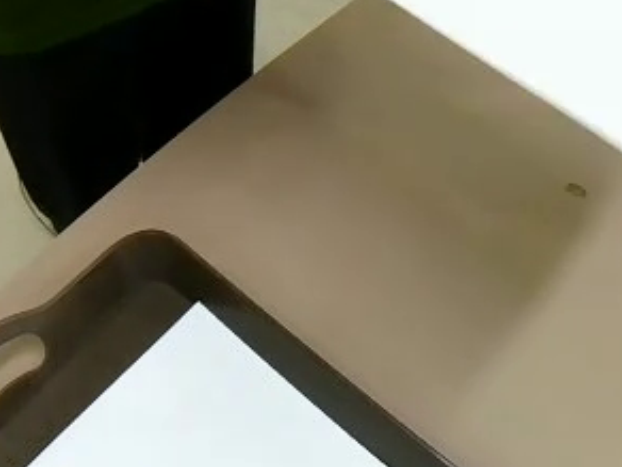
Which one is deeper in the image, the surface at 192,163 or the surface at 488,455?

the surface at 192,163

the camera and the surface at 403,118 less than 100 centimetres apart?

yep

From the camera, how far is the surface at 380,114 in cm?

56.6 centimetres

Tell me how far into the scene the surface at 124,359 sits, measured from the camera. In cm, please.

45.3 centimetres

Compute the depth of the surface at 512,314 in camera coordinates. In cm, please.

49.0 centimetres

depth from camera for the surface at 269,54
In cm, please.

174.2 centimetres

